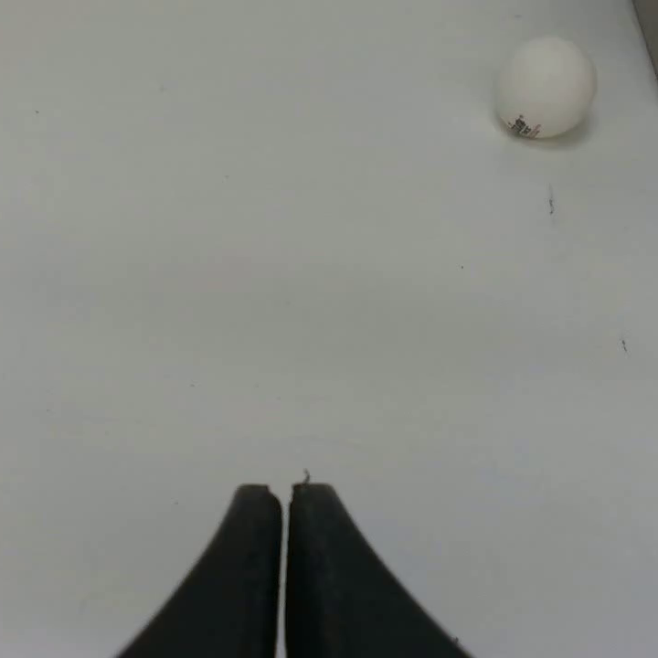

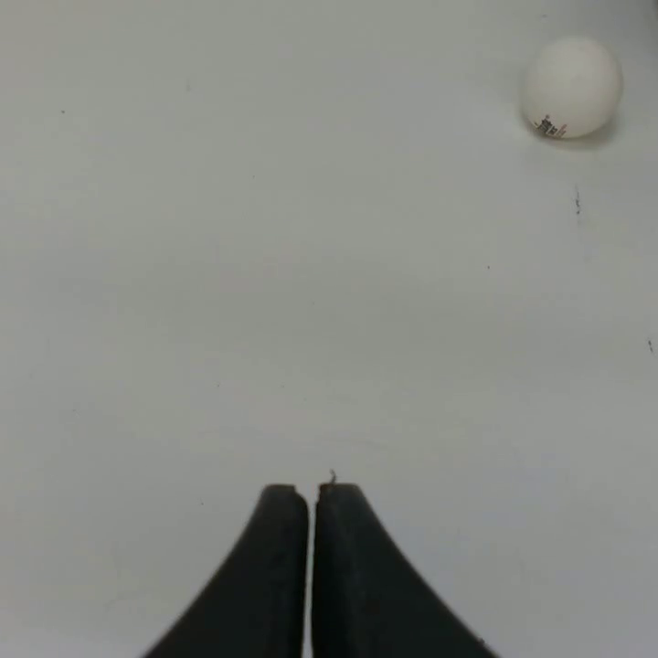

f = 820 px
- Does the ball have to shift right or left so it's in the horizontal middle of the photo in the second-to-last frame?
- left
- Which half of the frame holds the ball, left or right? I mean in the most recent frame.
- right
